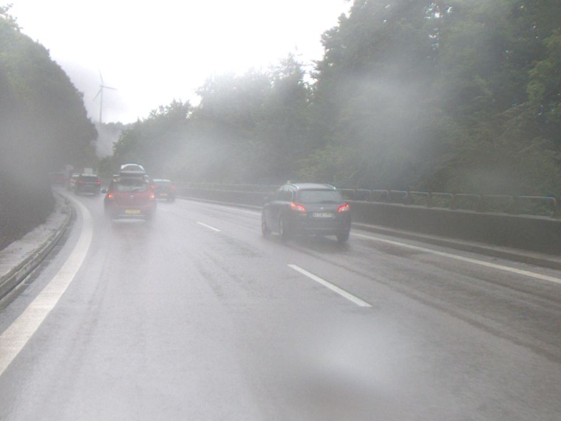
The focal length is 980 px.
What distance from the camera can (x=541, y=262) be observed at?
19.3 meters

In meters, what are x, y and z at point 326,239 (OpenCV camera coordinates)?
(1.11, 0.69, 24.32)

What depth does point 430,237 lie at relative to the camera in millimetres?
25856

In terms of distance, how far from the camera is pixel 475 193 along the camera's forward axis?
41.2 meters

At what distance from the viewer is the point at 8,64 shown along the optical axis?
3218 centimetres

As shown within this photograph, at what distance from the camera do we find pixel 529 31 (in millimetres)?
53377

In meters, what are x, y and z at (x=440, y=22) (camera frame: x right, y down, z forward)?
(9.97, -11.23, 62.05)

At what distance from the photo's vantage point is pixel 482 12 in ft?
169

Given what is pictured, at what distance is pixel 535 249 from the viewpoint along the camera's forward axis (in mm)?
21144

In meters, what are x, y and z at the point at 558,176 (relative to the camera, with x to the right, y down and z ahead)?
(10.50, -1.25, 38.22)

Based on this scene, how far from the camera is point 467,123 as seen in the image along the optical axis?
168ft

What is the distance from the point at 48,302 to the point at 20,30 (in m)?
14.6

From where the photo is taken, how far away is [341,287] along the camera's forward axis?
14.6 metres

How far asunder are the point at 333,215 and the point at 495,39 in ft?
100
